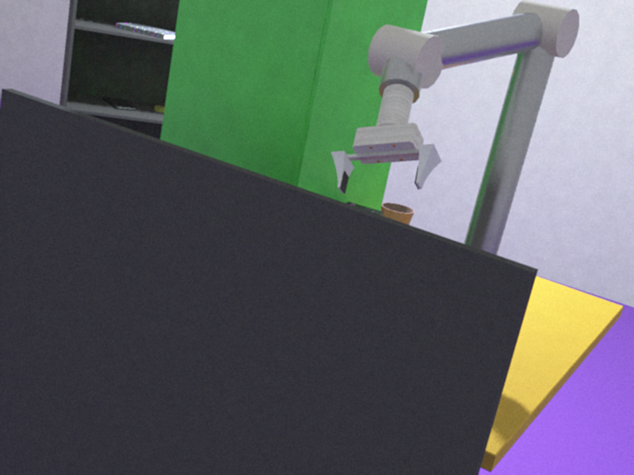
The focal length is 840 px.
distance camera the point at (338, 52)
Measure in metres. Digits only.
1.42
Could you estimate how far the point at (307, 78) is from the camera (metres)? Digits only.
1.41
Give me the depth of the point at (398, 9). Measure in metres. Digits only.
1.51
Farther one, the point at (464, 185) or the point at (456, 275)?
point at (464, 185)
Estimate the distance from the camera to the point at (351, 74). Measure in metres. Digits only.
1.46
